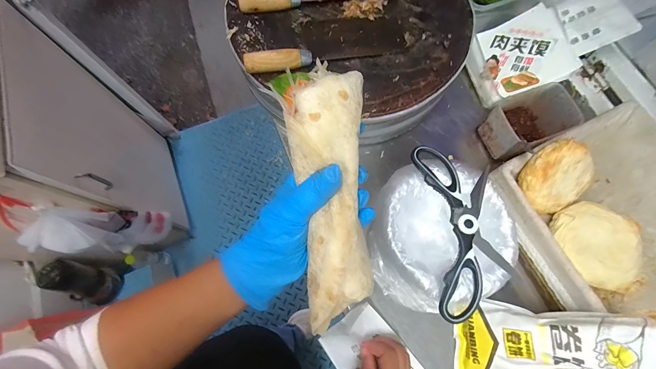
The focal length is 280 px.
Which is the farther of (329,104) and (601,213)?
(601,213)

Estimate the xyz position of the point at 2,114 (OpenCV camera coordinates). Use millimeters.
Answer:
(-601, -129, 523)

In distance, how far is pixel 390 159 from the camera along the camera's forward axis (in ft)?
1.574

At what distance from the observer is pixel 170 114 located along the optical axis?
1803 millimetres

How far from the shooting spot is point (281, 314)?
3.710 ft

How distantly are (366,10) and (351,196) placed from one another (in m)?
0.361

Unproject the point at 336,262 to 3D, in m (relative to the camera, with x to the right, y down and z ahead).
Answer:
(0.006, 0.063, 0.228)

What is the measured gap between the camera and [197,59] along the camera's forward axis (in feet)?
6.541

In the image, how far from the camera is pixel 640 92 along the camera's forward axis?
473 mm

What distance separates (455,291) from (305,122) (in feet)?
0.865

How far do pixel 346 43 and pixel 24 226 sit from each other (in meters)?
0.761

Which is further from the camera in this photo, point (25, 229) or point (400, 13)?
point (25, 229)

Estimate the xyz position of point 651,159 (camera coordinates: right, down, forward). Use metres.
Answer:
(0.482, -0.037, 0.423)

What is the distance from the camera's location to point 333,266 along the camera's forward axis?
0.752 feet

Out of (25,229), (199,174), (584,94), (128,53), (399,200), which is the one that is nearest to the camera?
(399,200)

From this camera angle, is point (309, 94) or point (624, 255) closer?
point (309, 94)

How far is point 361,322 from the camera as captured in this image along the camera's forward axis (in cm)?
37.5

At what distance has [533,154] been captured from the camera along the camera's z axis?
393 millimetres

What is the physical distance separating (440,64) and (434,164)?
0.163 metres

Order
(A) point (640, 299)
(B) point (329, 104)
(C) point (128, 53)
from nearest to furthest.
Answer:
(B) point (329, 104)
(A) point (640, 299)
(C) point (128, 53)

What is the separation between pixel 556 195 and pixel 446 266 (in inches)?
8.10

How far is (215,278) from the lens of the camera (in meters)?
0.278

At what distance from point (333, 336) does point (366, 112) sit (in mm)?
312
